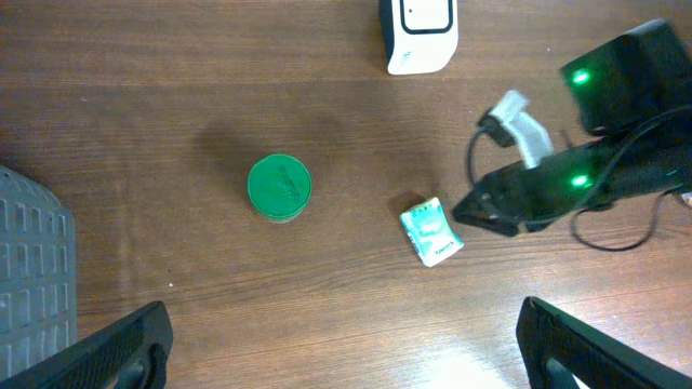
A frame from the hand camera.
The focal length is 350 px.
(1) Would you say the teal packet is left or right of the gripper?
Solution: right
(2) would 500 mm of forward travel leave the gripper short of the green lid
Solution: No.
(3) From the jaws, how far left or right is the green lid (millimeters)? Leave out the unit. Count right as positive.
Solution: -69
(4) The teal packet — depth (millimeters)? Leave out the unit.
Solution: 454
